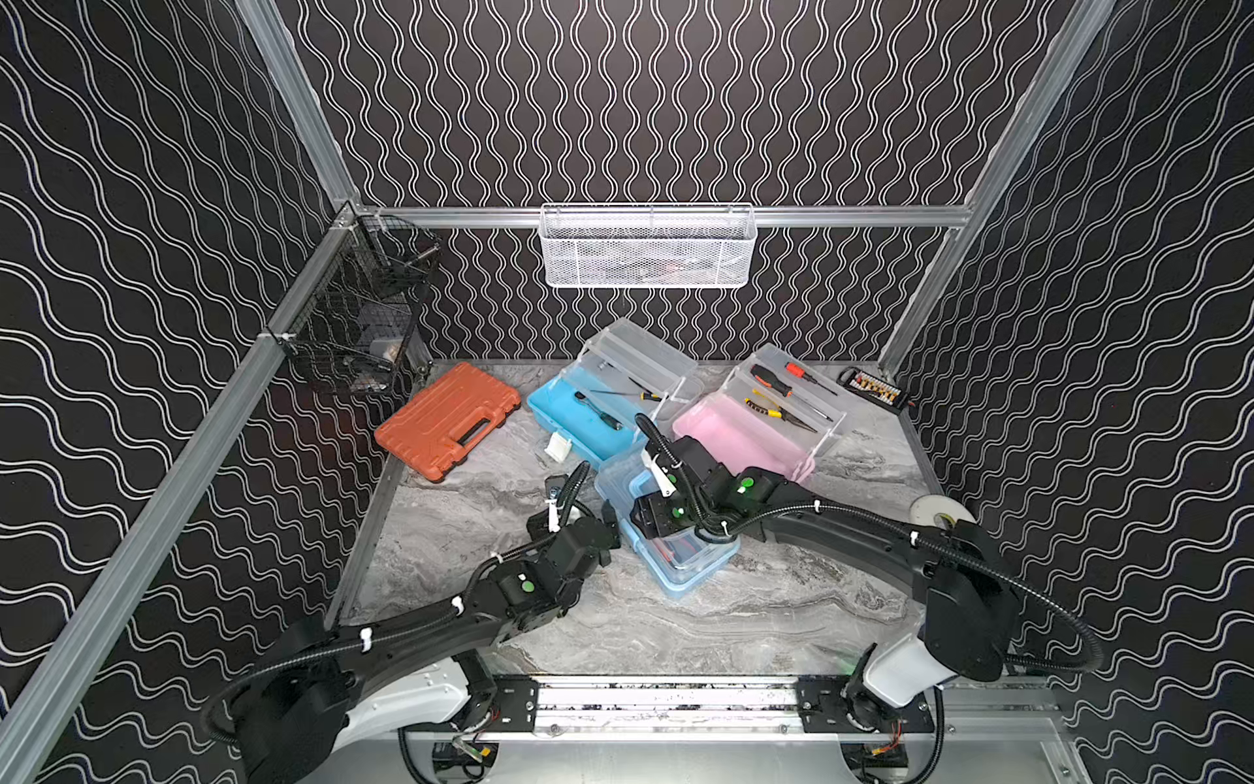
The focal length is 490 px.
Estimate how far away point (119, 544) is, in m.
0.514
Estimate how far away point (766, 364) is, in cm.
105.0
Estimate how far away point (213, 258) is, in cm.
63.0
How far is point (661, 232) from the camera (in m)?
0.603
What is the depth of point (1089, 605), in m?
0.702
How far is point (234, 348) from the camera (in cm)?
66.9
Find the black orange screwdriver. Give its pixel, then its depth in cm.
(768, 378), 102.3 cm
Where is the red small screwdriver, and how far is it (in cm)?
(797, 370), 104.7 cm
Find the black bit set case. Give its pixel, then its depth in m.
(880, 390), 1.148 m
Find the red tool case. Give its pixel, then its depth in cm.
(430, 434), 102.7 cm
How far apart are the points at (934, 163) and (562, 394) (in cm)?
85.3
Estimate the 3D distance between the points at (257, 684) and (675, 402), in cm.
79.1
